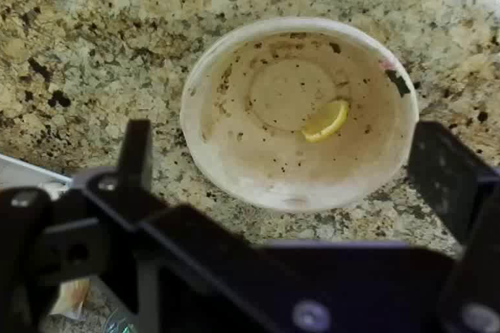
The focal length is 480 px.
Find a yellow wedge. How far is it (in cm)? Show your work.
Location: (325, 120)
Endpoints: (305, 138), (349, 103)
Size in pixels = sqrt((349 - 305)^2 + (138 - 103)^2) = 56 px
Real size: about 5.5 cm
Depth = focal length * real size / size in pixels = 480 * 5.5 / 56 = 47.1 cm
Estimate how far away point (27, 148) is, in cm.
59.4
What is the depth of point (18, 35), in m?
0.514
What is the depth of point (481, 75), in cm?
43.6
